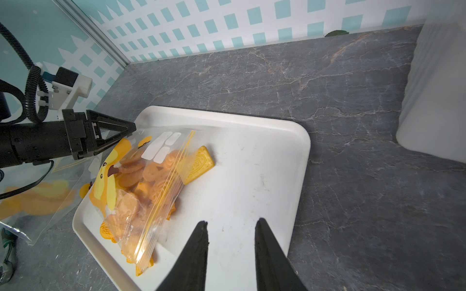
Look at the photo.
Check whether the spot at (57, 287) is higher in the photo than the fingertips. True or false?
False.
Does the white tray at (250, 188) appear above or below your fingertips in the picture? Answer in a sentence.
The white tray at (250, 188) appears above the fingertips in the picture.
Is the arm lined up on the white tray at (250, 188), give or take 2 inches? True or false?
False.
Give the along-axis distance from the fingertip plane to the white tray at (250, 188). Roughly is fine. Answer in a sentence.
In the gripper's forward direction, the gap from the tips to the white tray at (250, 188) measures 4 inches.
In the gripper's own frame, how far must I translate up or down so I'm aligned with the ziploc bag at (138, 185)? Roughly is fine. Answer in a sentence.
For the arm to point straight at the ziploc bag at (138, 185), its up/down shift in the gripper's frame is 3 inches down.
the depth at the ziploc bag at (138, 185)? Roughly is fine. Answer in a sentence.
In camera coordinates, the ziploc bag at (138, 185) has a depth of 9 inches.
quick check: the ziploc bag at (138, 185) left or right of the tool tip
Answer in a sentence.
For alignment with the ziploc bag at (138, 185), the direction of travel is left.
